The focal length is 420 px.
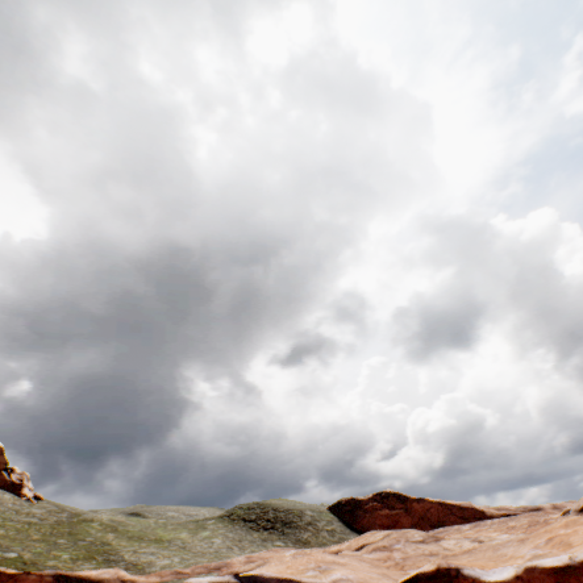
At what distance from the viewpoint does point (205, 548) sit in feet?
148

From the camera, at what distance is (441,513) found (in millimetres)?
55171

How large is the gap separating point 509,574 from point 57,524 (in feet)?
181

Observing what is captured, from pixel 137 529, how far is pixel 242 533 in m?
14.1

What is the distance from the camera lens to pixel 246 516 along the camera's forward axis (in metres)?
57.7

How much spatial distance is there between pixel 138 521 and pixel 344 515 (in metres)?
29.6

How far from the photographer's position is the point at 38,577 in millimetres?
28441

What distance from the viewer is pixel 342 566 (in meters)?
18.7

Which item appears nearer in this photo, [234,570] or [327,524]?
[234,570]

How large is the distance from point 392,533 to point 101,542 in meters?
34.3

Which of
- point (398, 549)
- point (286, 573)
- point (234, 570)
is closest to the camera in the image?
point (286, 573)

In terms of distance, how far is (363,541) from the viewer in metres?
26.9

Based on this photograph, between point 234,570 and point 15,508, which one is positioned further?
point 15,508

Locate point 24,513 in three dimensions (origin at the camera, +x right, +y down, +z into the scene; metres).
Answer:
(-34.24, 29.31, 53.63)

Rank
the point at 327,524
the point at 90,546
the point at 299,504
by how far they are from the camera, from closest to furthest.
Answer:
the point at 90,546, the point at 327,524, the point at 299,504

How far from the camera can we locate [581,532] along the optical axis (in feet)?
54.9

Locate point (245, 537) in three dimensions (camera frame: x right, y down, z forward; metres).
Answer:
(-5.57, 31.02, 49.38)

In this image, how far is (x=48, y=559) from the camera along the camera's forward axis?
1478 inches

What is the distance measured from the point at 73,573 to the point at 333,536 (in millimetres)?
32598

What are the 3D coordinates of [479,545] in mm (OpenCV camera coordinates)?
(10921, 14842, 22012)

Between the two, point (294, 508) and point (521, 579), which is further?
point (294, 508)

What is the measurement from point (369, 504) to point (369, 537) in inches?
1406

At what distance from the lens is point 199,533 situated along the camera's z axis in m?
50.8
